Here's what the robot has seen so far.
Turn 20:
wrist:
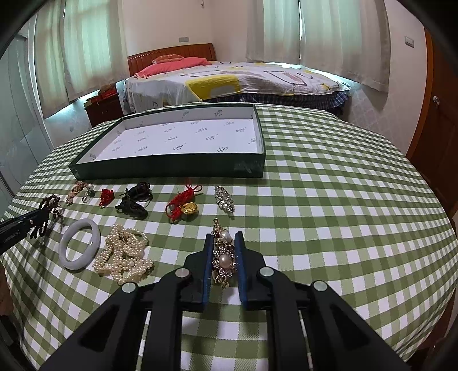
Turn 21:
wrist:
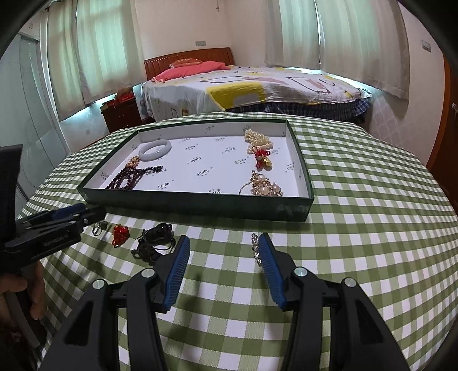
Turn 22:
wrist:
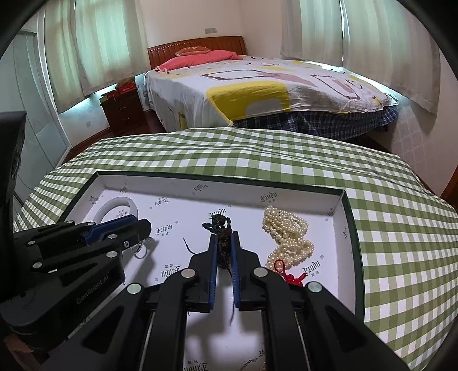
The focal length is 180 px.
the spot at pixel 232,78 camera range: 431 millimetres.
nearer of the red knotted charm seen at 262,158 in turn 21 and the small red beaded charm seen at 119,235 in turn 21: The small red beaded charm.
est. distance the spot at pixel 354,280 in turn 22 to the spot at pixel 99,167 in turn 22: 430 millimetres.
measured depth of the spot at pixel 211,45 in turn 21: 1982 millimetres.
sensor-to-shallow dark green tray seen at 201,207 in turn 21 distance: 181 millimetres.
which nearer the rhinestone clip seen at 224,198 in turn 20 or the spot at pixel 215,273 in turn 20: The spot at pixel 215,273 in turn 20.
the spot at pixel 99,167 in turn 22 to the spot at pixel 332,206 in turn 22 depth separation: 139 millimetres.
